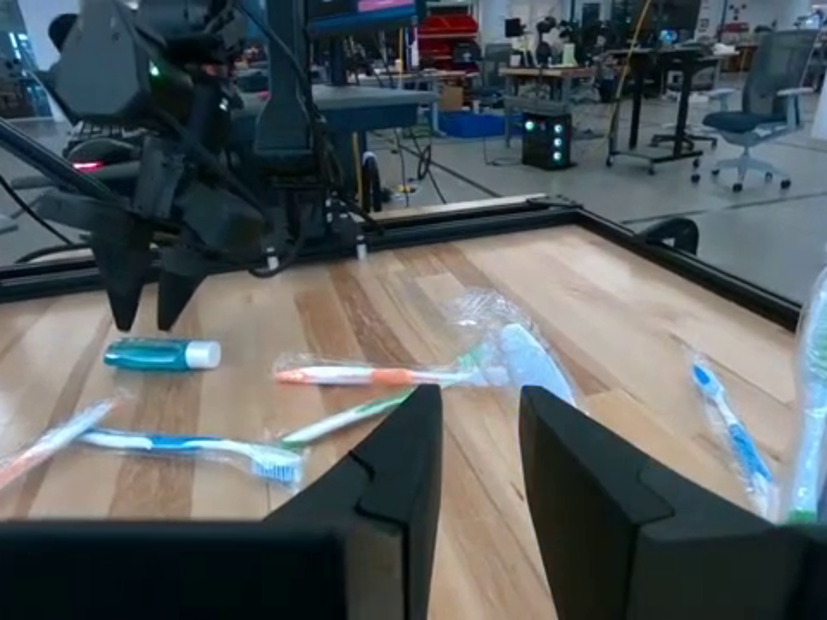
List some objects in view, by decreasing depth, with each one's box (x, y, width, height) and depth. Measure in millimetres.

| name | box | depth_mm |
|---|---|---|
| blue storage bin | [439, 110, 83, 28] | 6078 |
| gray office chair | [470, 43, 42, 64] | 5847 |
| black computer tower | [522, 114, 50, 56] | 4972 |
| black standing desk | [606, 50, 112, 124] | 4729 |
| gray office chair | [703, 31, 115, 162] | 3978 |
| teal toothpaste tube | [103, 338, 118, 34] | 454 |
| clear plastic wrapper | [79, 429, 228, 64] | 334 |
| blue toothbrush | [693, 362, 81, 155] | 324 |
| clear plastic wrapper | [689, 351, 90, 169] | 321 |

